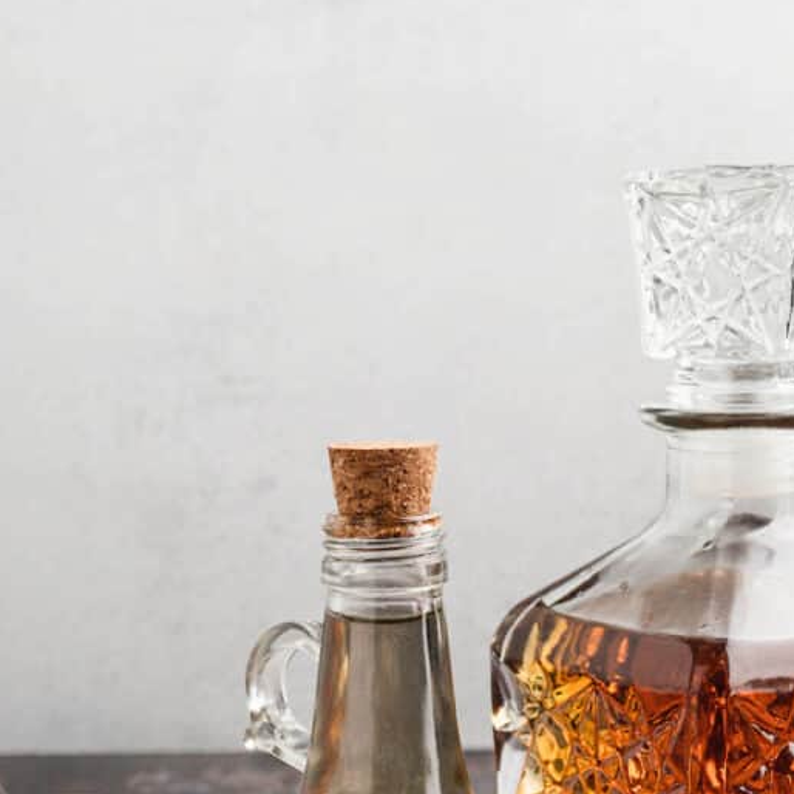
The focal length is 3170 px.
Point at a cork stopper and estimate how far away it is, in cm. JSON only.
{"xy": [382, 485], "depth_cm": 71.4}
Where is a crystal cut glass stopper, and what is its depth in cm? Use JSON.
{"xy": [743, 261], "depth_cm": 76.0}
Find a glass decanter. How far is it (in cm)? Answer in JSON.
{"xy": [746, 743], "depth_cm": 75.1}
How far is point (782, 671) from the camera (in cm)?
75.0
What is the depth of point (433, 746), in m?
0.72
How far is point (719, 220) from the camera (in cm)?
76.2
